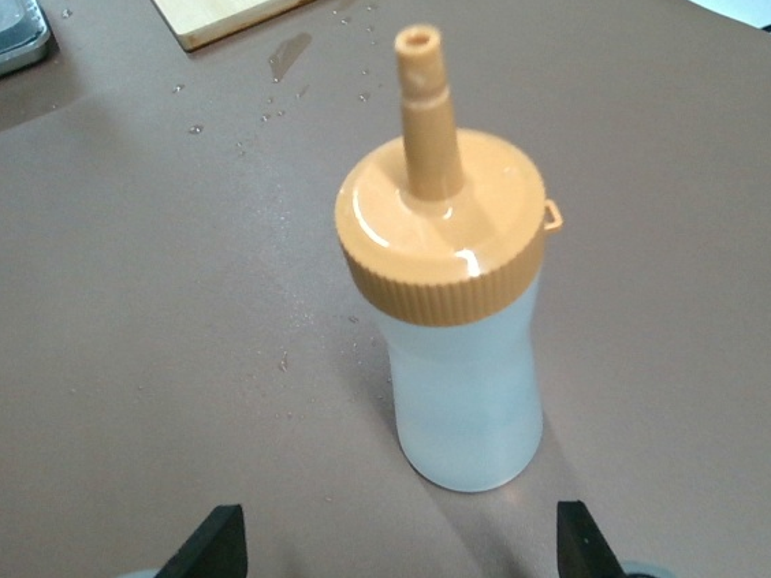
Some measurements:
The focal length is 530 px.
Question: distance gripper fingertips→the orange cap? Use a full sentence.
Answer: The separation between the fingertips and the orange cap measures 9.4 cm.

